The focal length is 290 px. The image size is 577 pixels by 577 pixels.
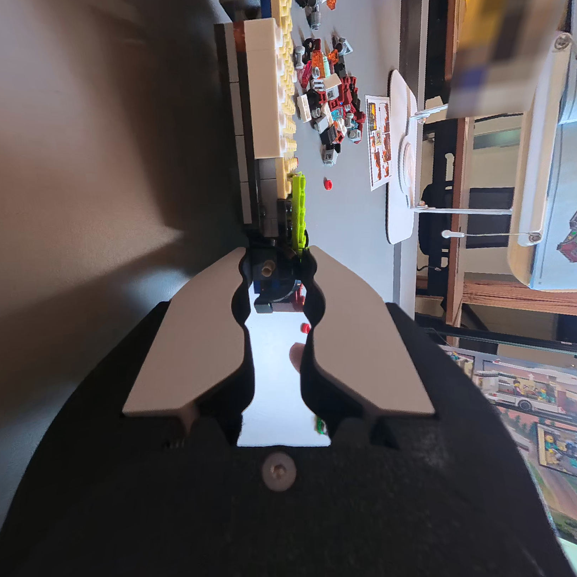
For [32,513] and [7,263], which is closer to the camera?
[32,513]

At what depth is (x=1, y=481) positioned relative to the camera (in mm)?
83

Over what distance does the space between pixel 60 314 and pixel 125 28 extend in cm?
10.2

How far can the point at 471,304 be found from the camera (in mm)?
3590

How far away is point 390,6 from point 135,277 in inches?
17.26

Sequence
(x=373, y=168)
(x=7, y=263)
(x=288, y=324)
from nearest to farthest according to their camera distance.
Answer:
(x=7, y=263)
(x=288, y=324)
(x=373, y=168)

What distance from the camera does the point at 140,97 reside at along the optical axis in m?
0.101

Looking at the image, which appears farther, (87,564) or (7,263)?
(7,263)

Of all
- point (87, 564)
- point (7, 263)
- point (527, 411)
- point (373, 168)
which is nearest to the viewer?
point (87, 564)

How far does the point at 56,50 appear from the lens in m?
0.079

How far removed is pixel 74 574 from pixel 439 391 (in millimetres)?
72

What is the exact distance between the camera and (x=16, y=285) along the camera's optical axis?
0.080 metres

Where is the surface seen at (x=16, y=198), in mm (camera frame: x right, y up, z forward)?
(-77, 26, 77)

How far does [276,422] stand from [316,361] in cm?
15.0

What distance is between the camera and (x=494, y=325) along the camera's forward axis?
3640 millimetres

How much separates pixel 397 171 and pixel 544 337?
171.69 inches

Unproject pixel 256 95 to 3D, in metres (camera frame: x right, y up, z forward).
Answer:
(-0.011, 0.066, 0.092)

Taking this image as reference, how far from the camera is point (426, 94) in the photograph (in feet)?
5.461

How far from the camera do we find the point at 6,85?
7.2cm

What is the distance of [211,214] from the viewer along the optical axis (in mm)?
136

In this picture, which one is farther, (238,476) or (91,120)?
(91,120)

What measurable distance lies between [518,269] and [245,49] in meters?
0.419

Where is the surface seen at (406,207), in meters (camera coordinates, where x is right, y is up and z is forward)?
(0.190, 0.134, 0.460)
